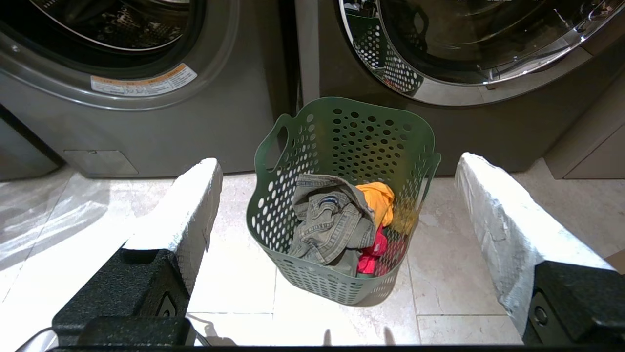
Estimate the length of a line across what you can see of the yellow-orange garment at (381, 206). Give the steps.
Real size ≈ 11.8 cm
Edge pixels: (371, 183), (390, 223)
Apparent size = √((390 - 371)² + (223 - 183)²) = 44 px
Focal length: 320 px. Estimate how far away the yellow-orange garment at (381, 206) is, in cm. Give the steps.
Depth = focal length × real size / apparent size = 320 × 11.8 / 44 = 85.8 cm
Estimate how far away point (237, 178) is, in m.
0.972
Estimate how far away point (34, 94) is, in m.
0.697
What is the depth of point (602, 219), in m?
0.856
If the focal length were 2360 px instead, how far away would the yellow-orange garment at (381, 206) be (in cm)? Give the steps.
Depth = focal length × real size / apparent size = 2360 × 11.8 / 44 = 632.9 cm
